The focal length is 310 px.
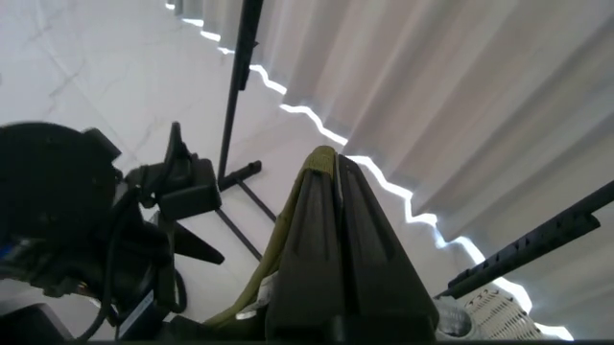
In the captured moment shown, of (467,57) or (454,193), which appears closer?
(467,57)

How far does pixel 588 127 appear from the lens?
0.878 m

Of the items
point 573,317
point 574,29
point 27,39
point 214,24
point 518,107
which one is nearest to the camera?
point 574,29

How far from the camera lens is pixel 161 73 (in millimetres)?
1489

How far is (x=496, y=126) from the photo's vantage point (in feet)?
3.443

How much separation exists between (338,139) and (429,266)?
0.711 meters

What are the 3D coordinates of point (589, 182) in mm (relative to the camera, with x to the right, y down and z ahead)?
(880, 31, 943)

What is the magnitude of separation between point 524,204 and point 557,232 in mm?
759

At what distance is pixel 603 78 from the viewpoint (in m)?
0.828

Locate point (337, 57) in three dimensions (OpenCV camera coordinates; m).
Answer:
(0.141, -0.521, 1.386)

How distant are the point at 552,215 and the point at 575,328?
1.616ft

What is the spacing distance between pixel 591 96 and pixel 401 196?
76.0 centimetres

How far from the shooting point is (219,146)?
130.0 centimetres

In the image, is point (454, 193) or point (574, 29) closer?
point (574, 29)

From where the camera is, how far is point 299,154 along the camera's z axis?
142.4 centimetres

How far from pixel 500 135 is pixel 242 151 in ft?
3.219

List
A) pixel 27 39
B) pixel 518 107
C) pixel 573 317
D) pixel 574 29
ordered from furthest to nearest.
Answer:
pixel 27 39 > pixel 573 317 > pixel 518 107 > pixel 574 29

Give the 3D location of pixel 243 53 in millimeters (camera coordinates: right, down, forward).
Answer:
(-156, -297, 764)

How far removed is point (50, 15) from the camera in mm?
1506

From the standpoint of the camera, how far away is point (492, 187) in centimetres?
112.3

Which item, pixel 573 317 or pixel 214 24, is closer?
pixel 573 317

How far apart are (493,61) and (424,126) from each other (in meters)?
0.326

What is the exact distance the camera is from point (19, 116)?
1.096 meters
